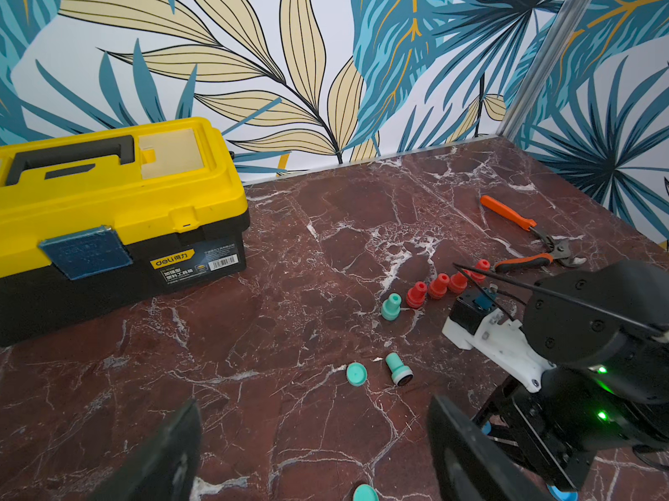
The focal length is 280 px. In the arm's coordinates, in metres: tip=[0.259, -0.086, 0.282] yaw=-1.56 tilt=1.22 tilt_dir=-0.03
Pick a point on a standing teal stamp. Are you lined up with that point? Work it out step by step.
Standing teal stamp: at (391, 307)
Where the gripper would land if lowered vertically: (293, 489)
Error right in the image ≈ 0.132 m
Error up in the image ≈ 0.191 m
Image right, in the arm's axes = (cos(yaw), sin(yaw)) = (cos(-1.56), sin(-1.56)) = (0.011, -1.000)
Image up, in the arm's axes = (-sin(yaw), cos(yaw)) = (1.000, 0.011)
Move = error right · image right + error up · image up = 0.132 · (0.011, -1.000) + 0.191 · (1.000, 0.011) = (0.192, -0.130) m
Goal = tip + move = (0.259, -0.086) + (0.192, -0.130) = (0.451, -0.216) m
Length of the move = √(0.192² + (-0.130)²) = 0.232 m
Lined up (within 0.02 m)? 0.232 ≥ 0.02, so no
